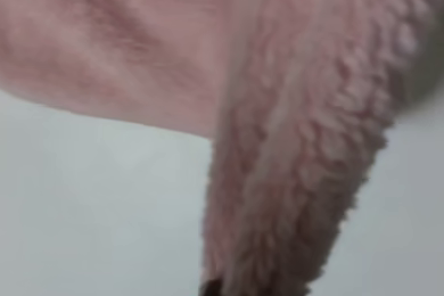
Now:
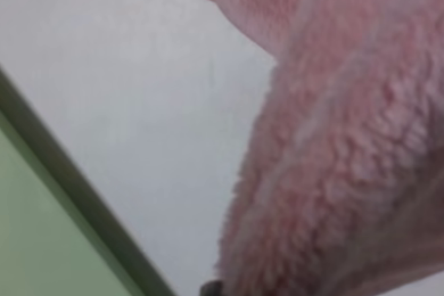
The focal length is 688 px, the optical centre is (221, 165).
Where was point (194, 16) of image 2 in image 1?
out of view
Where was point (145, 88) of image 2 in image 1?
out of view
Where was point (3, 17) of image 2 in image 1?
out of view
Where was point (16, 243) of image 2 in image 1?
out of view
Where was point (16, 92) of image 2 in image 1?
out of view
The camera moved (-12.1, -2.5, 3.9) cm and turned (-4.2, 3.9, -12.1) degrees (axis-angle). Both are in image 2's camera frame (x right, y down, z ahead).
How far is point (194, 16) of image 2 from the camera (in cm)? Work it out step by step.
Match in image 1: out of view, so can't triangulate
Depth ≈ 25.7 cm
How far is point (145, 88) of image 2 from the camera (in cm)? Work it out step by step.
Match in image 1: out of view, so can't triangulate
Depth ≈ 27.4 cm
